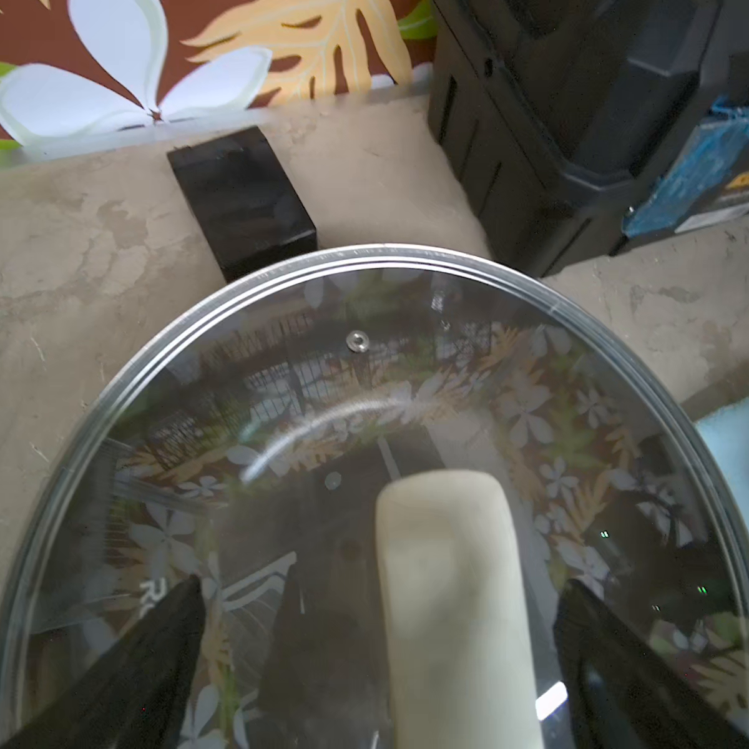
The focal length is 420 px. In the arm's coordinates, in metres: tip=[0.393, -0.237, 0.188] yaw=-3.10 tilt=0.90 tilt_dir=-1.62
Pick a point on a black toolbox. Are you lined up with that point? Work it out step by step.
Black toolbox: pixel (578, 89)
Spot straight below the gripper: (377, 600)
Error right in the image ≈ 0.106 m
Error up in the image ≈ 0.220 m
Image right, in the arm's axes = (cos(yaw), sin(yaw)) = (cos(-3.10), sin(-3.10)) = (-0.999, -0.042)
Image up, in the arm's axes = (-sin(yaw), cos(yaw)) = (0.042, -0.999)
Move = error right × image right + error up × image up = 0.106 × (-0.999, -0.042) + 0.220 × (0.042, -0.999) = (-0.097, -0.224) m
New position = tip + move = (0.393, -0.237) + (-0.097, -0.224) = (0.296, -0.461) m
Length of the move = √((-0.097)² + (-0.224)²) = 0.244 m
Lined up (within 0.02 m)? 0.244 ≥ 0.02, so no
